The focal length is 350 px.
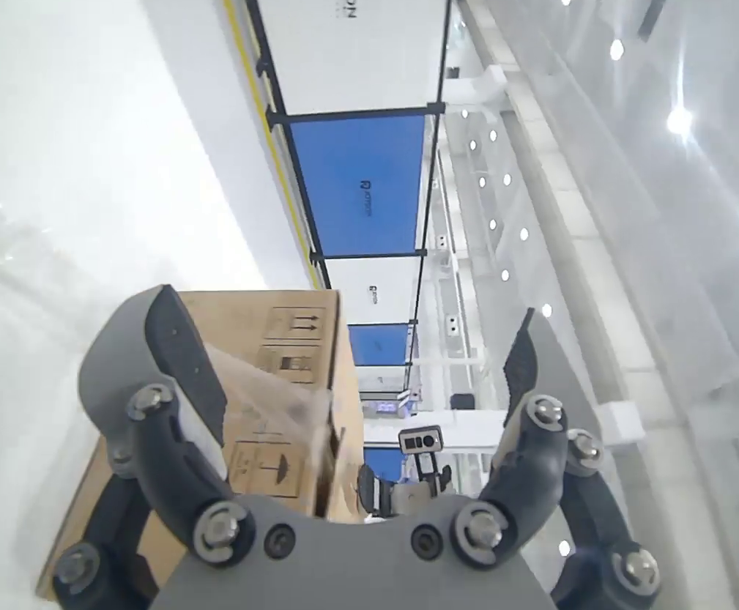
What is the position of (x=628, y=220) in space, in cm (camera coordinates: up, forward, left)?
(196.3, 813.5, -605.0)

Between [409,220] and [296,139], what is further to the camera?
[409,220]

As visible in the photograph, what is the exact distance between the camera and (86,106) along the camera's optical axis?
223 millimetres

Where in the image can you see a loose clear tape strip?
(289, 398)

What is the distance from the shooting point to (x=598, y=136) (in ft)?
28.472

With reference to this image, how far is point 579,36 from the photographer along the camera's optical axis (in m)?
8.530

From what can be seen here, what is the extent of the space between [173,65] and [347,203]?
1.772 m

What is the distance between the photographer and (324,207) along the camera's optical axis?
2979 mm

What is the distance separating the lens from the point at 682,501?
6.077 meters

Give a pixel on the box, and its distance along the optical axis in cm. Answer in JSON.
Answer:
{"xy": [289, 348], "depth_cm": 27.9}

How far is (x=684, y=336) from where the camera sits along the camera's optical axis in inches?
280.86

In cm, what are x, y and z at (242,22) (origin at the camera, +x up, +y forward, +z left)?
(157.5, 181.5, 71.0)

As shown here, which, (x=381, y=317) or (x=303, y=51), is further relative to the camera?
(x=381, y=317)

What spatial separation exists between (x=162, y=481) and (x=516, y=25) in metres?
13.420

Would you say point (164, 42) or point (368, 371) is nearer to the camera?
point (164, 42)

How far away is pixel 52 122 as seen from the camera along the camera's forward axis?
0.199 m

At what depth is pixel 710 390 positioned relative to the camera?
6729 millimetres

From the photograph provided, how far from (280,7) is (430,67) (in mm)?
903

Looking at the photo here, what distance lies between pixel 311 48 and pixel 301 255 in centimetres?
166.4
